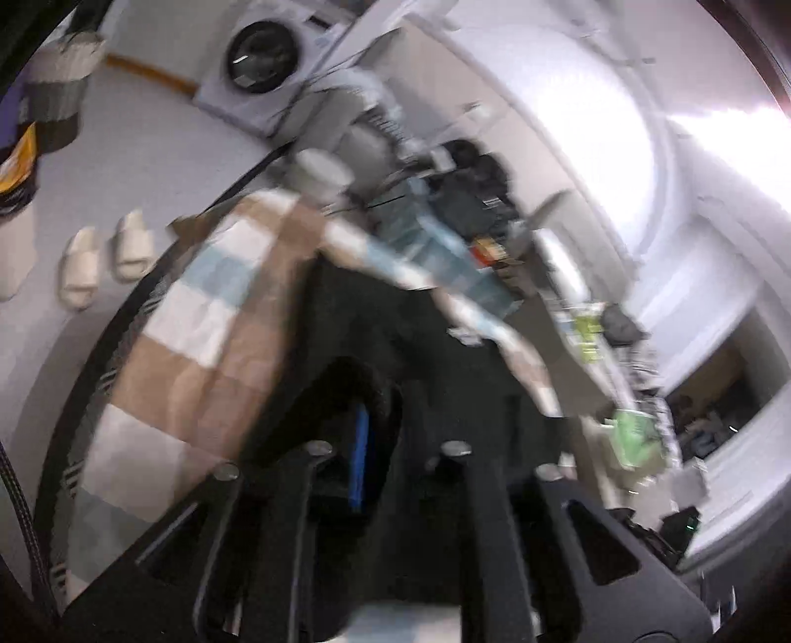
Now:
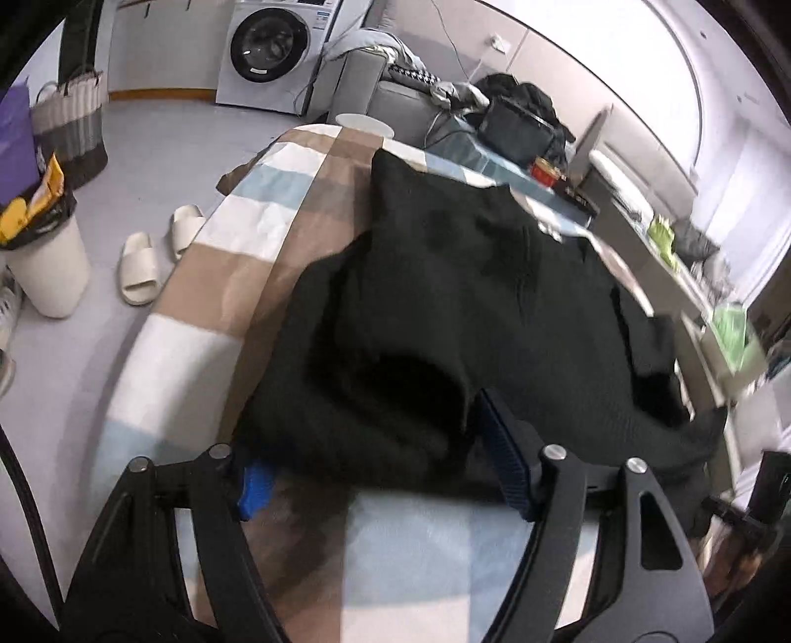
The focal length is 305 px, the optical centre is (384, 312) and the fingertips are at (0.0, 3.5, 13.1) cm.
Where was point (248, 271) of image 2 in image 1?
[189, 374]
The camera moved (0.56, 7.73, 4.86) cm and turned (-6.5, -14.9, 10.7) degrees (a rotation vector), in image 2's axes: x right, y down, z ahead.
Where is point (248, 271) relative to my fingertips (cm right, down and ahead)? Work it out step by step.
Same point in image 1: (189, 374)
Lens distortion: too large to triangulate
Depth by eye ≈ 19.8 cm
Right of the camera ≈ -9.6 cm
Down from the camera ≈ -2.9 cm
From the fingertips = (right, down, depth) − fingertips = (-9.6, -2.9, 19.8) − (0.0, 3.5, 13.1) = (-9.6, -6.4, 6.7) cm
Between the fingers? no
